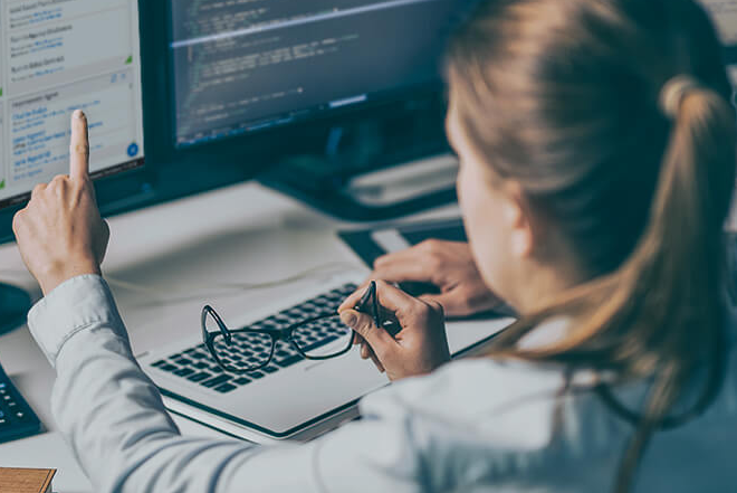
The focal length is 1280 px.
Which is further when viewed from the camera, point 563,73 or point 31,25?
point 31,25

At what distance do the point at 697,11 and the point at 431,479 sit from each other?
338 millimetres

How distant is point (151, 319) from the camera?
1.44m

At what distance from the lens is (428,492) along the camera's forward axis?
0.78 m

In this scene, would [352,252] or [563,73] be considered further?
[352,252]

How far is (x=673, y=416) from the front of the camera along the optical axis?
784 mm

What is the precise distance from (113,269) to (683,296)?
3.13 ft

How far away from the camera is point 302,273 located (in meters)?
1.55

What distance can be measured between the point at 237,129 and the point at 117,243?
0.22 m

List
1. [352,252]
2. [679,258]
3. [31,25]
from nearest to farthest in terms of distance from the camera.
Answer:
[679,258], [31,25], [352,252]

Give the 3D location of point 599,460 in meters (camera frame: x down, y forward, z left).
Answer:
(0.13, 0.77, -0.14)

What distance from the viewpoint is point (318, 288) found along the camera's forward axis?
1456 mm

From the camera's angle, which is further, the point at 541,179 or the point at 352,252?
the point at 352,252

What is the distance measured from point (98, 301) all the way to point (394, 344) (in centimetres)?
27

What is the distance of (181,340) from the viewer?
4.39ft

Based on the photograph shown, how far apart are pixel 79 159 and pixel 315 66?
554 millimetres

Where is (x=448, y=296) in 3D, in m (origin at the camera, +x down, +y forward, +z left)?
(0.06, 1.43, -0.09)

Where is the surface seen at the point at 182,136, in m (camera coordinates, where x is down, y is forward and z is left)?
(-0.13, 1.54, 0.22)

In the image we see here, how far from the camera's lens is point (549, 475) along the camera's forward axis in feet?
2.50

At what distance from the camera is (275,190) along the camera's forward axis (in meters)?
1.82

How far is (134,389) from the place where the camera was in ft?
3.28

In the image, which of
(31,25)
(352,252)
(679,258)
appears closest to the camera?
(679,258)

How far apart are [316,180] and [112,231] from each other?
0.95ft
